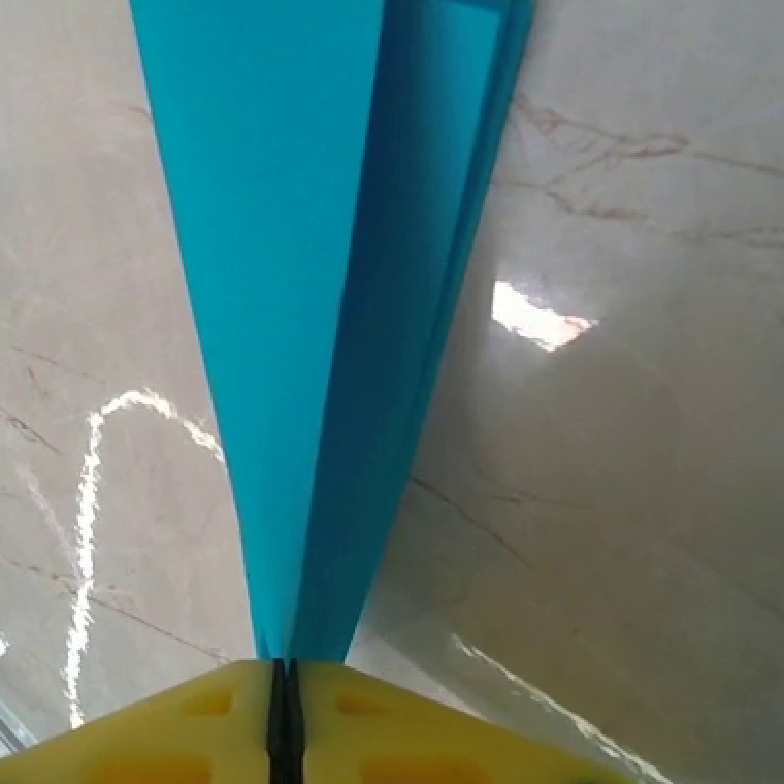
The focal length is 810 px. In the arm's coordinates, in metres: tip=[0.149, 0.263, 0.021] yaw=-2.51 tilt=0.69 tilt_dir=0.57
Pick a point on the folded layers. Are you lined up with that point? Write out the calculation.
Folded layers: pixel (283, 209)
Where the gripper would land if lowered vertically: (363, 631)
Offset right in the picture ~ -0.008 m
Offset up in the picture ~ 0.053 m
Picture right, in the arm's axes = (cos(yaw), sin(yaw)) = (cos(-2.51), sin(-2.51)) = (-0.807, -0.590)
Picture up, in the arm's axes = (-sin(yaw), cos(yaw)) = (0.590, -0.807)
Move = offset right * picture right + offset up * picture up = -0.008 * (-0.807, -0.590) + 0.053 * (0.590, -0.807) = (0.038, -0.038) m
Goal = tip + move = (0.149, 0.263) + (0.038, -0.038) = (0.187, 0.225) m
Length of the move = sqrt(0.038**2 + (-0.038)**2) = 0.054 m
Lined up (within 0.02 m)? 0.054 >= 0.02, so no
